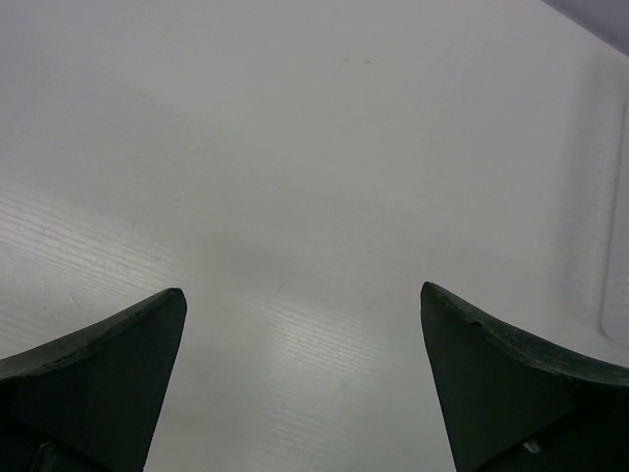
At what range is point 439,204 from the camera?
0.349 m

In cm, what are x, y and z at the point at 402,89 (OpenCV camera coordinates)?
(7.9, -13.1, 36.7)

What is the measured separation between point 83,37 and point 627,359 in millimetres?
527

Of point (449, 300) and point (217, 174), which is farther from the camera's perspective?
point (217, 174)

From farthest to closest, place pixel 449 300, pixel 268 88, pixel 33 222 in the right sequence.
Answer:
pixel 268 88 > pixel 33 222 > pixel 449 300

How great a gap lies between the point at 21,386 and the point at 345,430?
252 mm

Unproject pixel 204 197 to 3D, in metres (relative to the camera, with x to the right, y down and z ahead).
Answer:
(-0.079, -0.028, 0.294)

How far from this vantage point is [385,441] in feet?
0.945

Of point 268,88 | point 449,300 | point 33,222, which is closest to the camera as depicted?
point 449,300

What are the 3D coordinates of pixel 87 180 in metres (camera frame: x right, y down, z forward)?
(-0.153, -0.037, 0.274)

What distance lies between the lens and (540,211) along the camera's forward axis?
0.380 meters

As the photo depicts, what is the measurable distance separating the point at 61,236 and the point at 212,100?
14.3 centimetres

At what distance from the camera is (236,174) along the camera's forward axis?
30.5cm

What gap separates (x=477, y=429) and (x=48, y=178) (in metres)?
0.287

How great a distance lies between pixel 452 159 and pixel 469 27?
0.152 metres

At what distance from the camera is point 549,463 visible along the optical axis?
6.8cm

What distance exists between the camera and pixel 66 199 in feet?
0.878

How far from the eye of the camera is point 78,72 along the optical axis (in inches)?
11.40

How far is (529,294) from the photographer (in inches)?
13.93

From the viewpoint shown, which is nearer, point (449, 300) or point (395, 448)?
point (449, 300)

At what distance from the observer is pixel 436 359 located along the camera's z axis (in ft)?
0.424

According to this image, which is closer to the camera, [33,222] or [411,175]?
[33,222]

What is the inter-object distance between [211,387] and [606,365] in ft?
0.780
